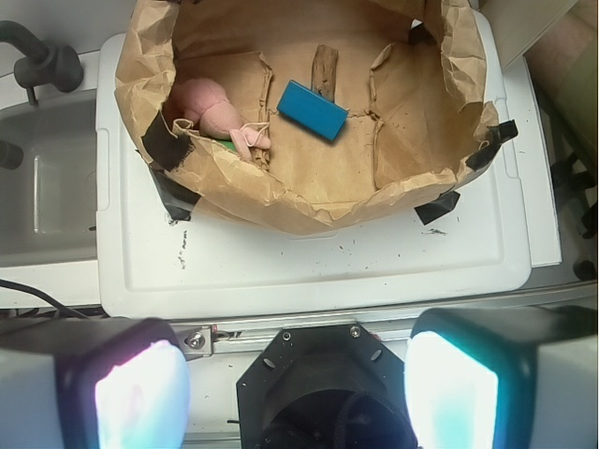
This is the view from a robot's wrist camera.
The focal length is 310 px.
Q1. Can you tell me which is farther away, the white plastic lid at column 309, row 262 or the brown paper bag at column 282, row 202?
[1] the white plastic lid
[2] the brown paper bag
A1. [1]

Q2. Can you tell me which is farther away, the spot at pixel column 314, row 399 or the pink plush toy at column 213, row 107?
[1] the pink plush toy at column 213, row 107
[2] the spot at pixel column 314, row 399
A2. [1]

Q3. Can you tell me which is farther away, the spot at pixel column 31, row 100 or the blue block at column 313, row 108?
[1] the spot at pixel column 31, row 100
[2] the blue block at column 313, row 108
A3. [1]

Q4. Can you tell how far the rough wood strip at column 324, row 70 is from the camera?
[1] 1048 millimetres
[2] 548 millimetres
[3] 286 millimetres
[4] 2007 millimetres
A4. [3]

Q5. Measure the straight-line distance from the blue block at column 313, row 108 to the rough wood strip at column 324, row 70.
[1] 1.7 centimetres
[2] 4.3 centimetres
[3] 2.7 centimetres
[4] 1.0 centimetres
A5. [2]

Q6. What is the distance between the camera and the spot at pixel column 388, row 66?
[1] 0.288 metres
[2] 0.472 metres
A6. [1]

